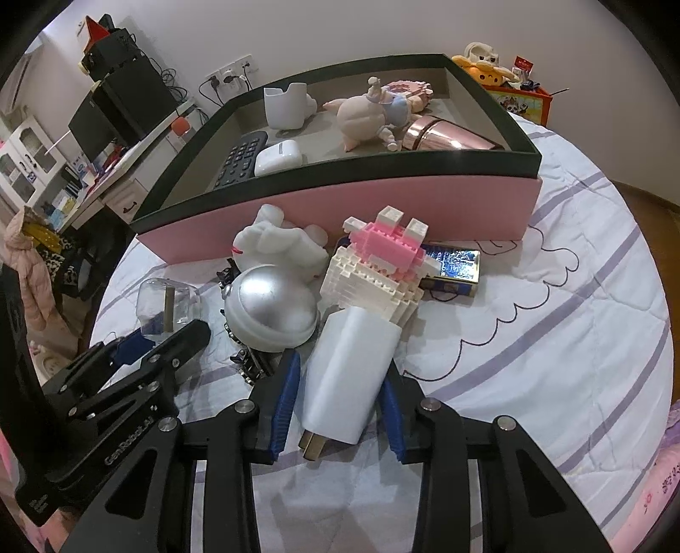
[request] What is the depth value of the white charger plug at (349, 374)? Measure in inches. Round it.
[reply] Around 4 in.
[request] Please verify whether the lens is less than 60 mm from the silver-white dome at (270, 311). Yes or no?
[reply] no
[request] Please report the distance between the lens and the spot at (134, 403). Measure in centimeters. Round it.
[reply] Approximately 8 cm.
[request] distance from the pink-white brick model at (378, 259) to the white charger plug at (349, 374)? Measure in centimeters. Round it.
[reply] Around 5 cm, point to point.
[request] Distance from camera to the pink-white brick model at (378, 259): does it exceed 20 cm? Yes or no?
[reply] no
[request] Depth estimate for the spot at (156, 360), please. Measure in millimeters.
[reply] Looks like 110 mm.
